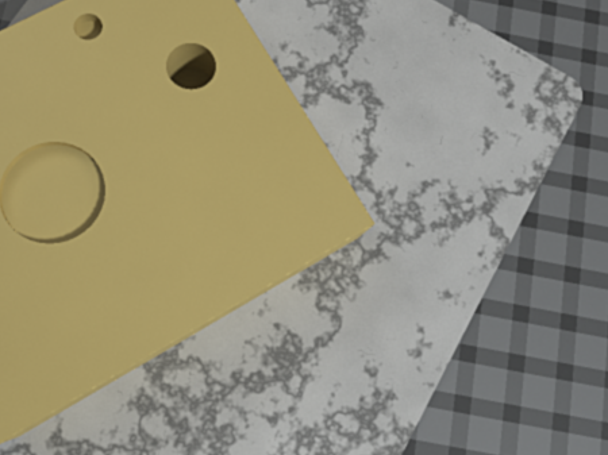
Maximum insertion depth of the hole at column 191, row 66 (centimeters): 2.6 centimetres
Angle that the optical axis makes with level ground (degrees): 76°
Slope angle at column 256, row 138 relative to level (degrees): 0°
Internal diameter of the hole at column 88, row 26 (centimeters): 1.2 centimetres
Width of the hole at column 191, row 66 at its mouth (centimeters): 2.1 centimetres
